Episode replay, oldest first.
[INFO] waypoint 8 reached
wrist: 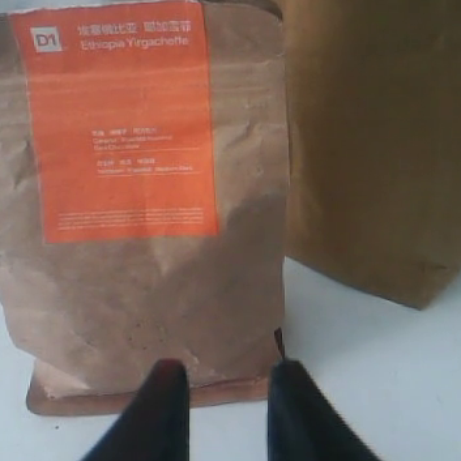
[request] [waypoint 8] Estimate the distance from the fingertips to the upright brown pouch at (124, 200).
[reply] The distance separating the upright brown pouch at (124, 200) from the fingertips is 13 cm.
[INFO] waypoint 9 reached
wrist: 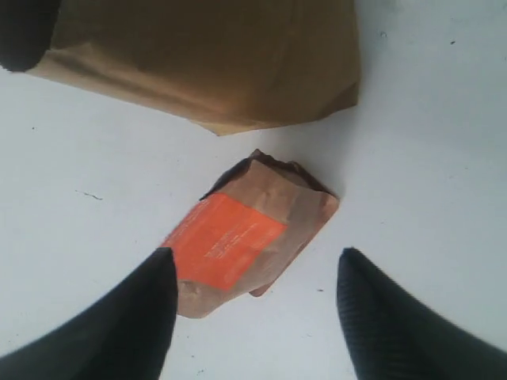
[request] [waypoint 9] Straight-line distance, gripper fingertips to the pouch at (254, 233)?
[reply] Straight-line range from the fingertips to the pouch at (254, 233): 14 cm.
